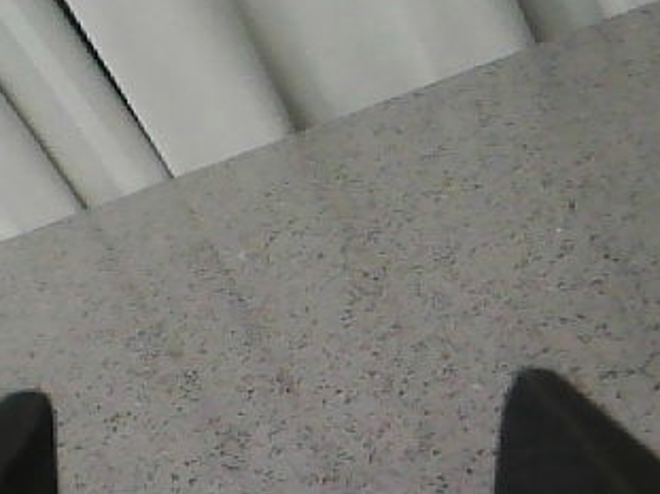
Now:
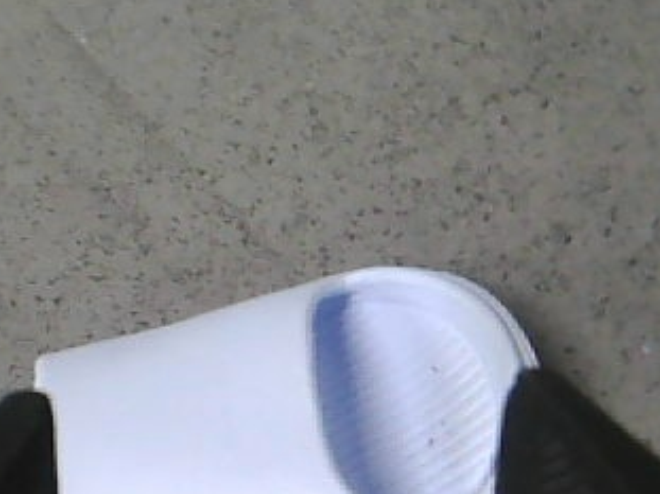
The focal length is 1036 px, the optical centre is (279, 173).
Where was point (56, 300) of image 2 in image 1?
[190, 480]
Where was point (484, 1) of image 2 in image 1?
[610, 289]
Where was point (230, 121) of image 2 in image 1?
[368, 351]
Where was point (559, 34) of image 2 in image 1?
out of view
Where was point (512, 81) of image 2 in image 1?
[629, 362]
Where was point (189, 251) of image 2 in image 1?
[318, 458]
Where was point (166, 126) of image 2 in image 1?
[310, 345]
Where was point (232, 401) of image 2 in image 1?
out of view
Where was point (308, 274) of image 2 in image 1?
out of view
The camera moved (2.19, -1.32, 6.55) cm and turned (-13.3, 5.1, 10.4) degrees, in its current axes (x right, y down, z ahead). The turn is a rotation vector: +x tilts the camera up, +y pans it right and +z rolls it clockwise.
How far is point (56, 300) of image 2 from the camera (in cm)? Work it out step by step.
Match in image 1: (190, 480)
Lens distortion: small
With the camera's turn undone = (190, 480) rotated by (13.3, -5.1, -10.4) degrees = (136, 253)
Disparity in x = 136 - 56 = 80 px
Pixels from centre = 136 - 279 = -143 px
Depth = (focal length · move right - pixels from centre · move ahead) / disparity = (1036 · 2.19 - (-143) · 6.55) / 80 = (2268.84 - (-936.65)) / 80 = 3205.49 / 80 = 40.1 cm
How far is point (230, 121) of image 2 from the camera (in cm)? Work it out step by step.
Match in image 1: (368, 351)
Lens distortion: small
With the camera's turn undone = (368, 351) rotated by (13.3, -5.1, -10.4) degrees = (284, 99)
Disparity in x = 284 - 230 = 54 px
Pixels from centre = 284 - 279 = 5 px
Depth = (focal length · move right - pixels from centre · move ahead) / disparity = (1036 · 2.19 - 5 · 6.55) / 54 = (2268.84 - 32.75) / 54 = 2236.09 / 54 = 41.4 cm
